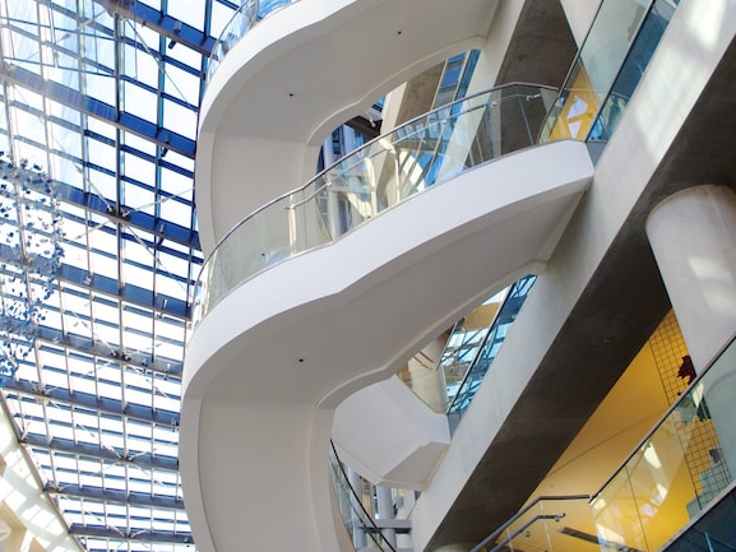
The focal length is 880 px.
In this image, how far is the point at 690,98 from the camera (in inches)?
246

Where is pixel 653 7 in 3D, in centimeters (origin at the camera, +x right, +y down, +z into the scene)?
(223, -211, 697)

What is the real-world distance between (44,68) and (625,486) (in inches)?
377

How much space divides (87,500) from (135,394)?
5649 millimetres

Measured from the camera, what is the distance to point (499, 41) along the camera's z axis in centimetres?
1145

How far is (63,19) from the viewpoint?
1277cm

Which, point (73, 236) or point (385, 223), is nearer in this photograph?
point (385, 223)

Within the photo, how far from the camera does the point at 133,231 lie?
21.2 metres

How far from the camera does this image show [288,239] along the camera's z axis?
28.2ft

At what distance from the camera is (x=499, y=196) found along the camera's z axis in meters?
7.77

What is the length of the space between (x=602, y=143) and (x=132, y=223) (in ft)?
50.0

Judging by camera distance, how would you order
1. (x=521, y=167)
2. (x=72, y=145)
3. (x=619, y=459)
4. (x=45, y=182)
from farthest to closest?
(x=72, y=145), (x=619, y=459), (x=45, y=182), (x=521, y=167)

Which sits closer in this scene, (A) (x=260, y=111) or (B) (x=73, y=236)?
(A) (x=260, y=111)

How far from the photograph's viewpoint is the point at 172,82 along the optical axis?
18313mm

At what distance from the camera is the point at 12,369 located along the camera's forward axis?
44.8 ft

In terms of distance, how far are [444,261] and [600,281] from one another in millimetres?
1380

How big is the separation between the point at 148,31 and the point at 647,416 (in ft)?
39.2

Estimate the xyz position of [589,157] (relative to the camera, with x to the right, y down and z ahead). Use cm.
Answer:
(195, -105, 782)

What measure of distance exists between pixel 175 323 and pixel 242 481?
15.6 metres

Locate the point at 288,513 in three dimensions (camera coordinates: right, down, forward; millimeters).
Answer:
(-903, 2694, 9937)

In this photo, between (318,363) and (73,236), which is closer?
(318,363)

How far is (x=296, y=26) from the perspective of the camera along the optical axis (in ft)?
37.3

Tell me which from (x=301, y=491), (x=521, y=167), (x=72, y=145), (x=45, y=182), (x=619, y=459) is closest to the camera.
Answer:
(x=521, y=167)
